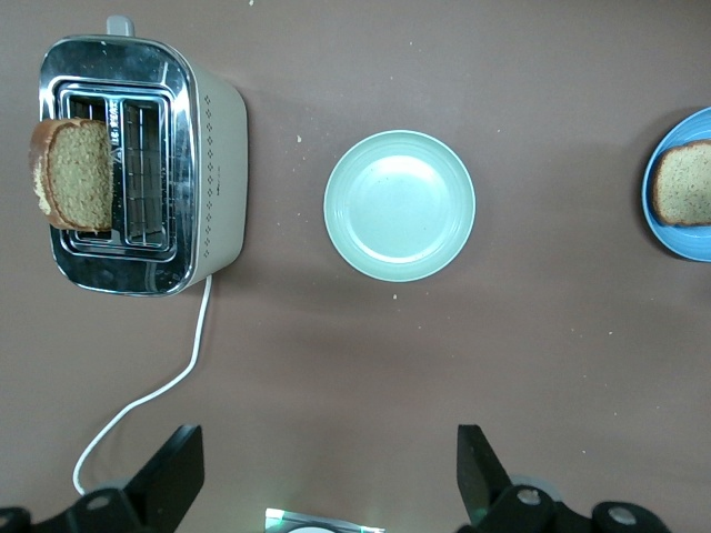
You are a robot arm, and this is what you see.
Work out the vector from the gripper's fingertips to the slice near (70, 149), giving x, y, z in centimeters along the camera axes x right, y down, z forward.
(-25.5, -17.4, 22.8)
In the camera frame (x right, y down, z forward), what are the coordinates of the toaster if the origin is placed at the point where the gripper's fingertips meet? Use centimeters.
(-16.3, -20.6, 24.0)
